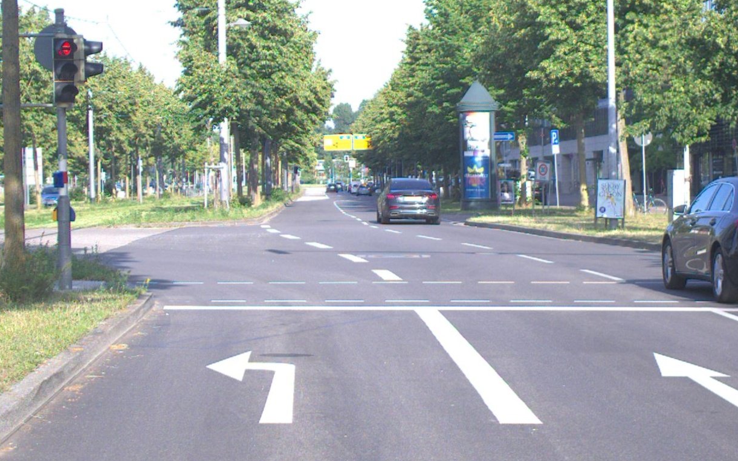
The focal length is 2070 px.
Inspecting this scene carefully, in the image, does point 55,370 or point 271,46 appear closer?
point 55,370

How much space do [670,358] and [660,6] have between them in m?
40.4

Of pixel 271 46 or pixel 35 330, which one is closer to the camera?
pixel 35 330

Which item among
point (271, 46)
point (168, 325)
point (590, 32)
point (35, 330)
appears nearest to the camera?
point (35, 330)

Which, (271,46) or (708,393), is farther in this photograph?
(271,46)

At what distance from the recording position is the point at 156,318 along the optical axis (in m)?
20.2

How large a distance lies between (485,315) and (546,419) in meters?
8.83

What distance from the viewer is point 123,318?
18.8m

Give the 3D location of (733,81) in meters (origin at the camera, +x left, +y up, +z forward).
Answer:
(-7.08, 2.87, 40.34)

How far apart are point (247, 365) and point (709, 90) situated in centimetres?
3413

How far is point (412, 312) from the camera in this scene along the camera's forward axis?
22.2m

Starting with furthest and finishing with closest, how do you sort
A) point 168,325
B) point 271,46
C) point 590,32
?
point 271,46 → point 590,32 → point 168,325

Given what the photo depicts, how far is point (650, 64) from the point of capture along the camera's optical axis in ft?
159

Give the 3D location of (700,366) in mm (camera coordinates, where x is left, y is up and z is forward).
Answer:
(-2585, -1053, 16191)

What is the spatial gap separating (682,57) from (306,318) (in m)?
29.5

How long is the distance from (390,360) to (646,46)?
4048 cm

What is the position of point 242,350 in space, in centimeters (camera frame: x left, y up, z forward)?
(106, -99, 1718)

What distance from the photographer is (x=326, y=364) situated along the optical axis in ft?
52.8

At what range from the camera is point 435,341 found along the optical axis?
719 inches

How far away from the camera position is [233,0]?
7597 centimetres

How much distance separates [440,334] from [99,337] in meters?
3.53

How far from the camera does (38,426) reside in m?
12.0

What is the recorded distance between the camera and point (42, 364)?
46.2 ft
